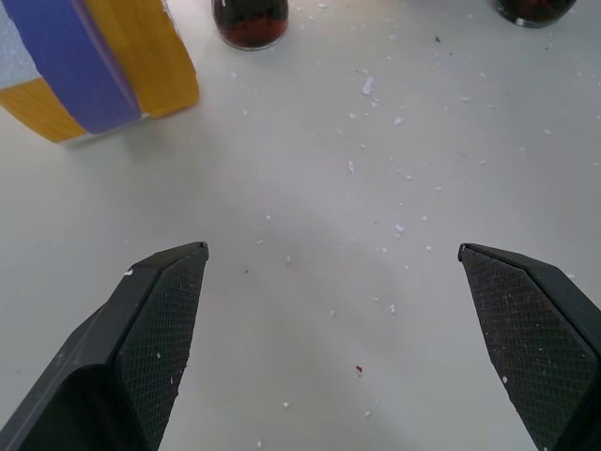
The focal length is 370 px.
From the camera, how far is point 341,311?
0.655ft

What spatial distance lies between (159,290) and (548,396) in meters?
0.075

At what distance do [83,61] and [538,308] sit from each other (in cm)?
20.7

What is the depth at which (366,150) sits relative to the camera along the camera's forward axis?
0.803 feet

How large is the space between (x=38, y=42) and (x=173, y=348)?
16.1 centimetres

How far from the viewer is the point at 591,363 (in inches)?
2.27

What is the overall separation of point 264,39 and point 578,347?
0.933ft

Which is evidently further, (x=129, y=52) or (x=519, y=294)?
(x=129, y=52)

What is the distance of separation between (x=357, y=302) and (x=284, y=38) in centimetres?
21.7

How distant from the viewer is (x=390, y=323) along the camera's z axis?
0.194 metres

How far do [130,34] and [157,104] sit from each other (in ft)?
0.173

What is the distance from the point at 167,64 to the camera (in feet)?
0.745

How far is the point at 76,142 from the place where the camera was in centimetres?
25.8

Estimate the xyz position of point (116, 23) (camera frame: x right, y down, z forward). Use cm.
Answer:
(-9.7, -10.9, 19.4)

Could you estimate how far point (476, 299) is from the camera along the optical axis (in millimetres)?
95

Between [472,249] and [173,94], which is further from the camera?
[173,94]

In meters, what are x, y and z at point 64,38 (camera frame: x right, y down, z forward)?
(-0.105, -0.085, 0.163)

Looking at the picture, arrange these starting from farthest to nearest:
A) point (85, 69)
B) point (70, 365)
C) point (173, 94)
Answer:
1. point (173, 94)
2. point (85, 69)
3. point (70, 365)

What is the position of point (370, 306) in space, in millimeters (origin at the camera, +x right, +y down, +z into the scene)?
(38, 43, 200)

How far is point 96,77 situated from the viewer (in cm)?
18.6

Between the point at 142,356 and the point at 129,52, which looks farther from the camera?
the point at 129,52

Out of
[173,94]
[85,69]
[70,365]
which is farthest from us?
[173,94]

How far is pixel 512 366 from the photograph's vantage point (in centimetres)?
7.8
